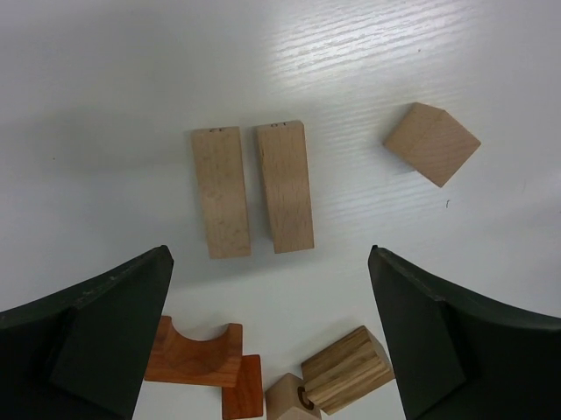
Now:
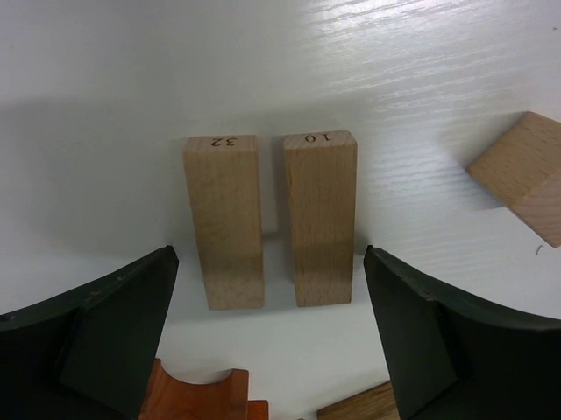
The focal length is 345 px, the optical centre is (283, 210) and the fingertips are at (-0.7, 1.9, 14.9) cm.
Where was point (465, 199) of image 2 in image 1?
[386, 164]
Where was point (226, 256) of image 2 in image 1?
[221, 212]
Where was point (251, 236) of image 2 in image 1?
[238, 195]
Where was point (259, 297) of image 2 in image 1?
[247, 245]
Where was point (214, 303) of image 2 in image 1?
[213, 252]
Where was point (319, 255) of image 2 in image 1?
[287, 208]
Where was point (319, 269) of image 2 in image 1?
[288, 220]
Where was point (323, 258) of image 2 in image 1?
[290, 211]
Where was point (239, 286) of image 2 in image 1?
[232, 236]
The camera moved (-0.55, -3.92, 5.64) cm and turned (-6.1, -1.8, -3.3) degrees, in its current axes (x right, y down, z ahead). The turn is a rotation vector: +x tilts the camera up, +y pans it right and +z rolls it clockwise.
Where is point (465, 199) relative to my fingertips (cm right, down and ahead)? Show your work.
Same point in image 1: (386, 164)
Lens distortion: small
With the camera's turn undone = (386, 164) rotated by (6.1, 1.8, 3.3) degrees = (404, 132)
Disparity in y = 132 - 199 = -67 px
Pixels from centre = 132 - 210 = -78 px
Depth = (focal length · move down - pixels from centre · move ahead) / disparity = (345 · (-3.92) - (-78) · 5.64) / (-67) = (-1352.4 - (-439.92)) / (-67) = -912.48 / (-67) = 13.6 cm
Right of the camera = (x - centre x) · depth / focal length = (465 - 283) · 13.6 / 345 = 7.2 cm
Down from the camera = (y - centre y) · depth / focal length = (199 - 210) · 13.6 / 345 = -0.4 cm
Offset = (right, down, depth) - fingertips = (7.2, -0.4, 13.6) - (-0.7, 1.9, 14.9) = (7.9, -2.3, -1.3) cm
Would closing now pinch that exact spot? no
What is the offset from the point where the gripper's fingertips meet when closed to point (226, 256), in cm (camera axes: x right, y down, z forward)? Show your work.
Same point in image 1: (221, 212)
Lens distortion: small
With the camera's turn undone = (221, 212) rotated by (6.1, 1.8, 3.3) degrees = (233, 172)
Disparity in y = 172 - 256 = -84 px
Pixels from centre = 172 - 210 = -38 px
Depth = (focal length · move down - pixels from centre · move ahead) / disparity = (345 · (-3.92) - (-38) · 5.64) / (-84) = (-1352.4 - (-214.32)) / (-84) = -1138.08 / (-84) = 13.5 cm
Right of the camera = (x - centre x) · depth / focal length = (226 - 283) · 13.5 / 345 = -2.2 cm
Down from the camera = (y - centre y) · depth / focal length = (256 - 210) · 13.5 / 345 = 1.8 cm
Offset = (right, down, depth) - fingertips = (-2.2, 1.8, 13.5) - (-0.7, 1.9, 14.9) = (-1.5, -0.1, -1.4) cm
Would closing now pinch that exact spot? maybe
